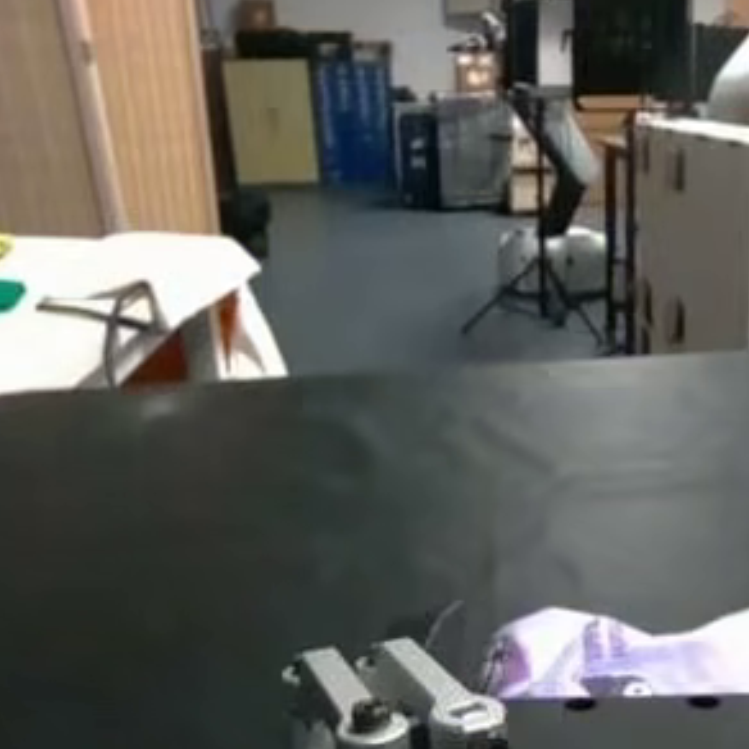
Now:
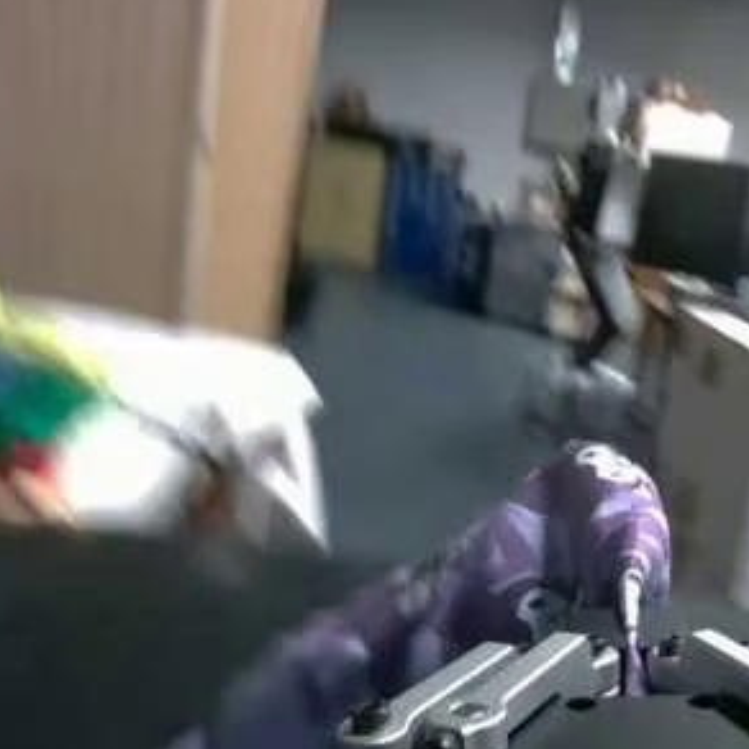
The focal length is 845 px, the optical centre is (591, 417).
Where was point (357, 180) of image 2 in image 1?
[283, 95]
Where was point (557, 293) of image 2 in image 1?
[515, 171]
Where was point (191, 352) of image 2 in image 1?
[114, 247]
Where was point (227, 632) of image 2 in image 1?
[172, 465]
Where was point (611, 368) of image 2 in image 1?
[582, 227]
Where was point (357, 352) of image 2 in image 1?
[323, 268]
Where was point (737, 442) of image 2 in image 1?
[720, 241]
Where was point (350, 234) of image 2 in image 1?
[288, 154]
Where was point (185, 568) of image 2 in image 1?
[121, 419]
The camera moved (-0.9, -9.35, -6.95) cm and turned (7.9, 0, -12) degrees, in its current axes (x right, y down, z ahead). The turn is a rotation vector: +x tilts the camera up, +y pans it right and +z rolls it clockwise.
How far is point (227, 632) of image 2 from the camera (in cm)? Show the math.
In image 1: (172, 465)
Lens distortion: small
With the camera's turn undone = (172, 465) rotated by (-7.9, 0, 12) degrees = (155, 493)
Parallax in y = 493 − 632 = -139 px
Pixels from centre = 493 − 417 = 76 px
Depth = (focal length × move down − pixels from centre × move ahead) / parallax = (845 × (-9.35) − 76 × (-6.95)) / (-139) = (-7900.75 − (-528.2)) / (-139) = -7372.55 / (-139) = 53.0 cm
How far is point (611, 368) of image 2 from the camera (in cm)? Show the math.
In image 1: (582, 227)
Lens distortion: small
With the camera's turn undone = (582, 227) rotated by (-7.9, 0, 12) degrees = (609, 348)
Parallax in y = 348 − 368 = -20 px
Pixels from centre = 348 − 417 = -69 px
Depth = (focal length × move down − pixels from centre × move ahead) / parallax = (845 × (-9.35) − (-69) × (-6.95)) / (-20) = (-7900.75 − 479.55) / (-20) = -8380.3 / (-20) = 419.0 cm
